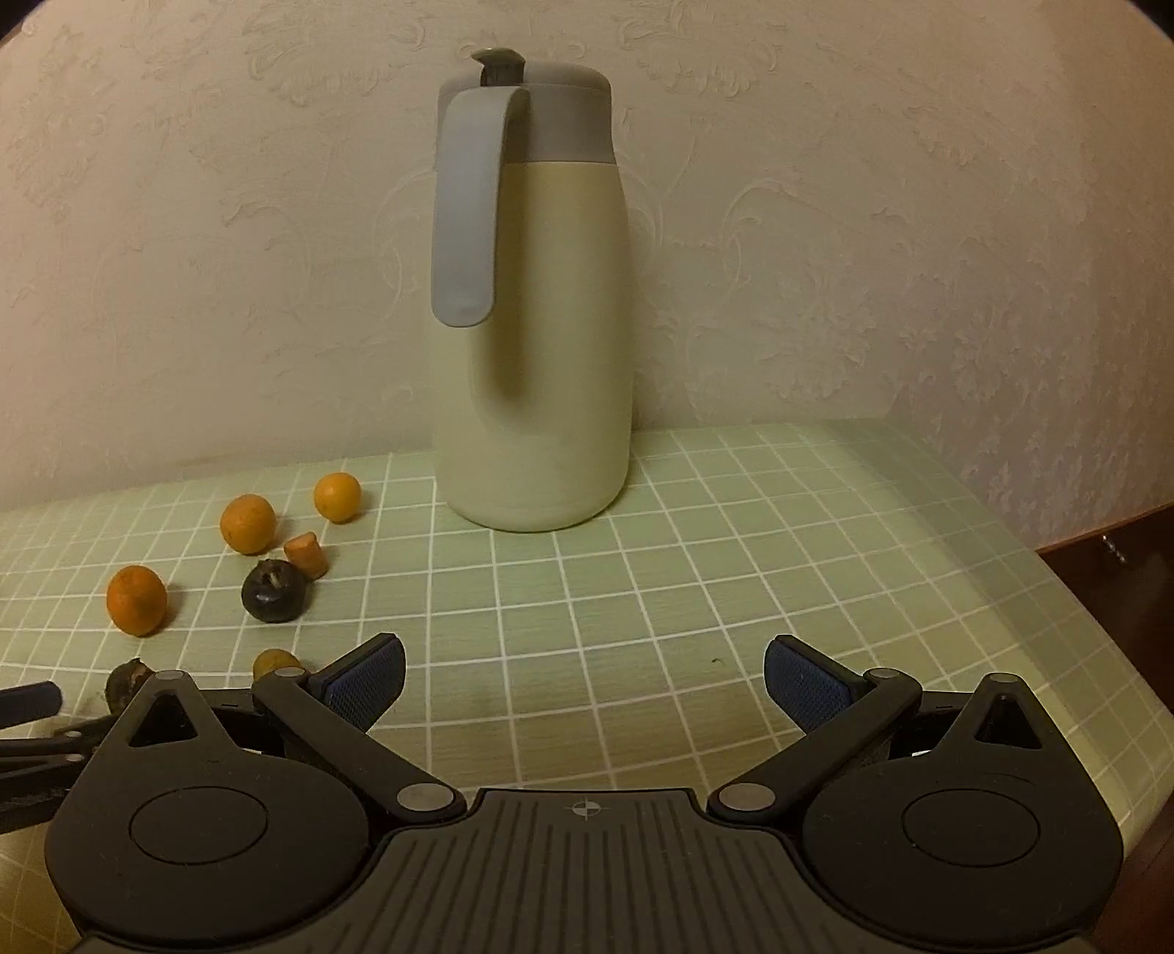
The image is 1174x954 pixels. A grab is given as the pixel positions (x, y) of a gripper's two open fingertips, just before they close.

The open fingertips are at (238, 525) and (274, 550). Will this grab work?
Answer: Yes

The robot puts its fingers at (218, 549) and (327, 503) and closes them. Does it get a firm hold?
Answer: No

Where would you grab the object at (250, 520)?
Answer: [[200, 565], [310, 518]]

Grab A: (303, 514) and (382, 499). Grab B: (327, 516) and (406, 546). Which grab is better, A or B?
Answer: A

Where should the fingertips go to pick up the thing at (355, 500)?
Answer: [[299, 520], [385, 498]]

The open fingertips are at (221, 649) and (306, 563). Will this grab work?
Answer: No

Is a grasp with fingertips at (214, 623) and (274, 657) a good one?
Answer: No

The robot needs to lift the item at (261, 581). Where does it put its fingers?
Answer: [[247, 630], [335, 548]]

